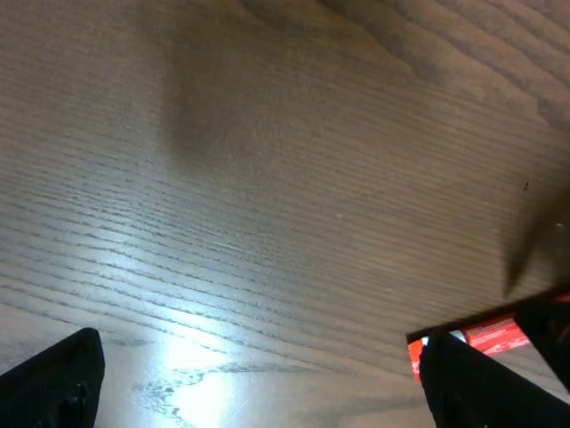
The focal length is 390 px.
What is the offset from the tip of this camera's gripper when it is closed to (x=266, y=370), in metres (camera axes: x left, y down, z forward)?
(0.004, 0.062, 0.141)

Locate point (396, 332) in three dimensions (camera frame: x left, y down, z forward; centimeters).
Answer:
(-6.9, 7.4, 24.7)

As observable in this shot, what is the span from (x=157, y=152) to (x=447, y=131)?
15.8 centimetres

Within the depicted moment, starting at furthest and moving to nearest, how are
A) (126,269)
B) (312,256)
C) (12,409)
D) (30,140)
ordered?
1. (312,256)
2. (126,269)
3. (30,140)
4. (12,409)

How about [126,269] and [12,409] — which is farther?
[126,269]

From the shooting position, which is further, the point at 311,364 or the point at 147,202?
the point at 311,364

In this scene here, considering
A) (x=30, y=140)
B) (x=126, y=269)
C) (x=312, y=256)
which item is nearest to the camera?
(x=30, y=140)

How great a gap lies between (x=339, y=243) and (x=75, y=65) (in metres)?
0.163

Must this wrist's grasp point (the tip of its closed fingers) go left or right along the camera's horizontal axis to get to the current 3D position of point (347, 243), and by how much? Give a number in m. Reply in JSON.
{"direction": "right", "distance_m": 0.043}

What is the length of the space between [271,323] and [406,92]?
151mm

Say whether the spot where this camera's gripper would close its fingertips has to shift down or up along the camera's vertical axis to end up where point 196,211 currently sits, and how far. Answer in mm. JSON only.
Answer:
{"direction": "up", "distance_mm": 35}

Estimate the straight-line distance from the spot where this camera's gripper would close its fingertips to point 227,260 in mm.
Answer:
121

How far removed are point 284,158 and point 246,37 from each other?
0.206 feet

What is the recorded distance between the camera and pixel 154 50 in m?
0.180

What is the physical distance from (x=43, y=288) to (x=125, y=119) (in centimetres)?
10.0

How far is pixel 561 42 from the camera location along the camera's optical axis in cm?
22.2

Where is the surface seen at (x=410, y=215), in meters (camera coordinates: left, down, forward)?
(-0.072, 0.001, 0.229)

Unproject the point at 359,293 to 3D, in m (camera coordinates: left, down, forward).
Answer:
(-0.044, 0.047, 0.235)

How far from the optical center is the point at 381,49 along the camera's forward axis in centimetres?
20.2

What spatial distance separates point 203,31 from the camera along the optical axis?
0.599ft

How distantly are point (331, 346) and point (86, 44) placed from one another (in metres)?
0.213

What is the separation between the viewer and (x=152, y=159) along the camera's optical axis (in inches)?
7.57

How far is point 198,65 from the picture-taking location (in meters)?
0.186

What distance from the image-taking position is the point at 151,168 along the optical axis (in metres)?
0.193

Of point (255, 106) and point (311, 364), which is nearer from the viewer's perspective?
point (255, 106)

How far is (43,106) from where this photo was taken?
0.176m

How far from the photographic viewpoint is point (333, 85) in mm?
202
